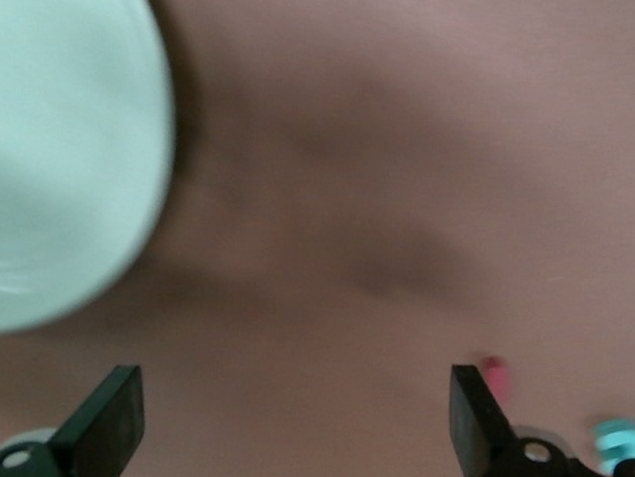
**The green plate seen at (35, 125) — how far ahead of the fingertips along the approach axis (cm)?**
The fingertips would draw level with the green plate seen at (35, 125) after a forward move of 4.9 centimetres.

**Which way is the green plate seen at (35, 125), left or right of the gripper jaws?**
To bring the tool in line with the green plate seen at (35, 125), nudge it left.

